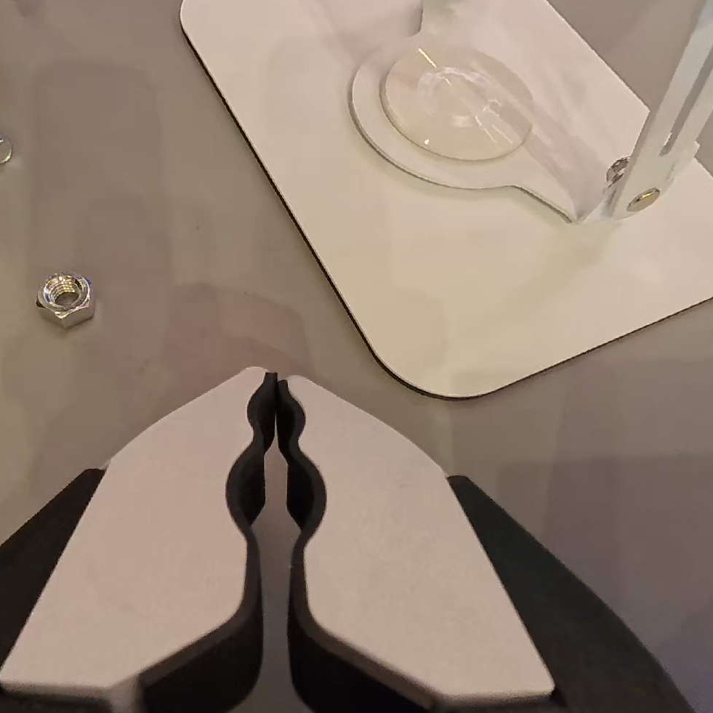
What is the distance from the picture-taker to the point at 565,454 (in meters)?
0.198

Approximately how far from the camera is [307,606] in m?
0.071

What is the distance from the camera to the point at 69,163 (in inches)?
8.50

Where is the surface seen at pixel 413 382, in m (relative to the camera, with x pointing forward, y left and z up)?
(0.196, -0.017, -0.010)

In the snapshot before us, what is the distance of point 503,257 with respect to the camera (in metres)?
0.229

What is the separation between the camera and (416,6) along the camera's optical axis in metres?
0.294

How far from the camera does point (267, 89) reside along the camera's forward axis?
25.0 centimetres

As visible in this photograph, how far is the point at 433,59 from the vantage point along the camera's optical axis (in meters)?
0.263

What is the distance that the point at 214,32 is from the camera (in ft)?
0.855

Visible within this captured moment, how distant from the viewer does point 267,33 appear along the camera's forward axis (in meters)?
0.267
